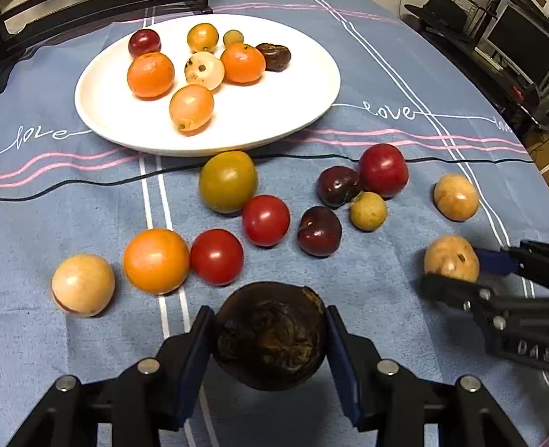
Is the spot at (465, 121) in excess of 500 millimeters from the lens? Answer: nope
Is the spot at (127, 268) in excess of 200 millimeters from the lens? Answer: nope
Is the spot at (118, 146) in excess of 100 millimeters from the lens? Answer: yep
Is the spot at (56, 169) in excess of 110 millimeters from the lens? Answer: yep
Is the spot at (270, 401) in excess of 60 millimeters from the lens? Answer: yep
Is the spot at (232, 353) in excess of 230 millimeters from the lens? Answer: nope
